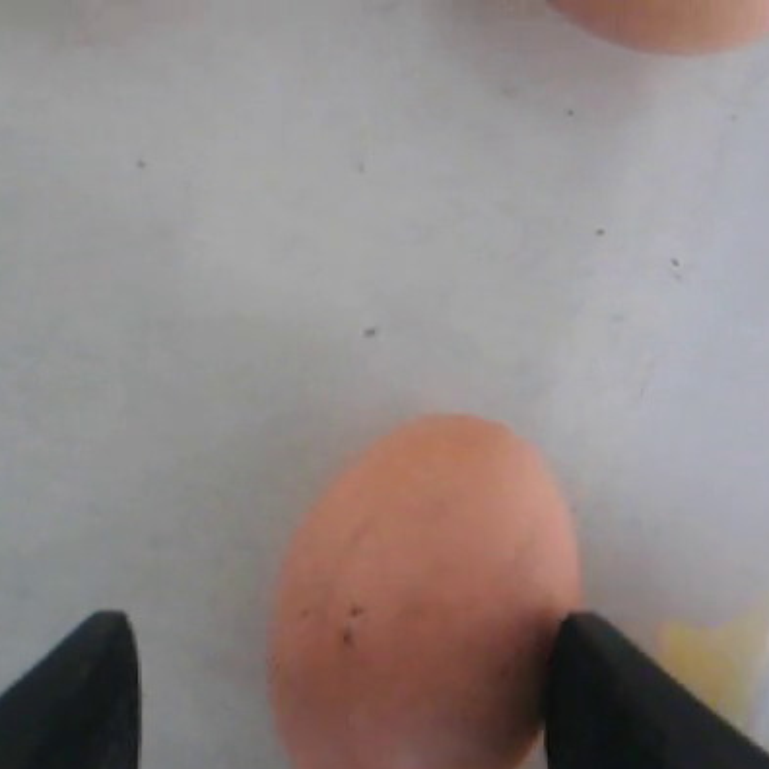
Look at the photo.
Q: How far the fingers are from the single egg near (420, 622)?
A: It measures 0.012 metres.
